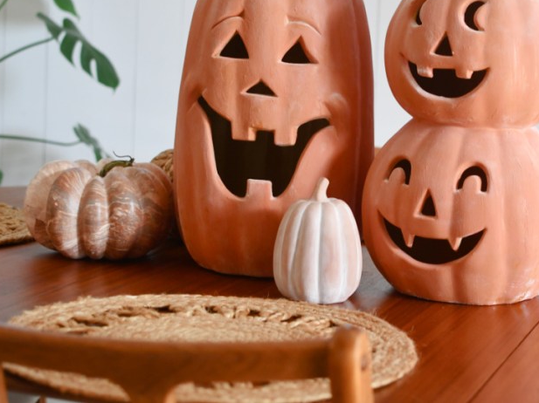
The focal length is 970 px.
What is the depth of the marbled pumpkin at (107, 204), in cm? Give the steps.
Edges: (23, 209), (174, 209)
Real span ≈ 18.9 cm
Span in the image = 174 - 23 = 151 px
Distance = focal length * real span / span in the image = 970 * 18.9 / 151 = 121.4 cm
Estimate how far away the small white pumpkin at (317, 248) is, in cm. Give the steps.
Edges: (324, 177), (324, 304)
Real span ≈ 13.9 cm
Span in the image = 304 - 177 = 127 px
Distance = focal length * real span / span in the image = 970 * 13.9 / 127 = 106.2 cm
